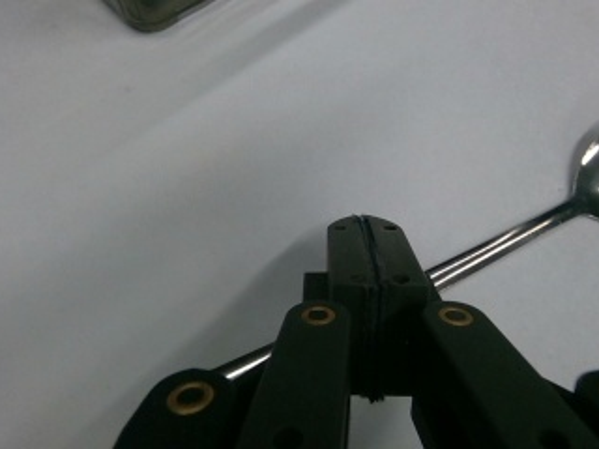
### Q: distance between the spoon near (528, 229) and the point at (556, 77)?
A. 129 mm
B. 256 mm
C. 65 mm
C

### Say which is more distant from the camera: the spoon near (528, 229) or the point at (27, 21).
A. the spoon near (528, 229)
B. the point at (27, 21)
B

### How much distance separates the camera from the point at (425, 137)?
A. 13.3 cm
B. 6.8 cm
A

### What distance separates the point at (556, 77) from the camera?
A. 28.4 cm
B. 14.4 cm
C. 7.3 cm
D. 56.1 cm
B

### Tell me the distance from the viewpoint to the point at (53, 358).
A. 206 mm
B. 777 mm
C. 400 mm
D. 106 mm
D

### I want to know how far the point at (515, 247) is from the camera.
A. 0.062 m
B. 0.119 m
B

